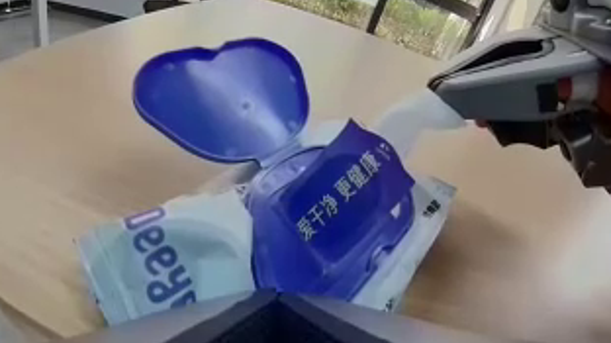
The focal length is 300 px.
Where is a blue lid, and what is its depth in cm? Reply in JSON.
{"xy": [230, 104], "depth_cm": 15.9}
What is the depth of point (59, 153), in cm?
16.6
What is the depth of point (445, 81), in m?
0.168
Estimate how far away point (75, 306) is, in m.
0.103
